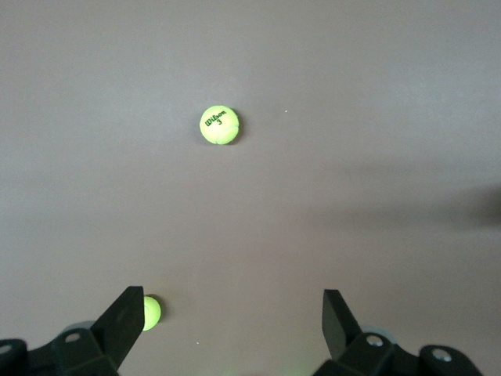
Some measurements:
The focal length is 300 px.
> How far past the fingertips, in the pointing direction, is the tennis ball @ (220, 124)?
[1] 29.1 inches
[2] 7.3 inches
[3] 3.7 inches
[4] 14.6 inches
4
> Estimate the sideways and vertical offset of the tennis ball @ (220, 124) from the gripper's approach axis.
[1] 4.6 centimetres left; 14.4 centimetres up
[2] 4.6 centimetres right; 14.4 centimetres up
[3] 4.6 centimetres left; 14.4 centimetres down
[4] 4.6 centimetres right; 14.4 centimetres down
1
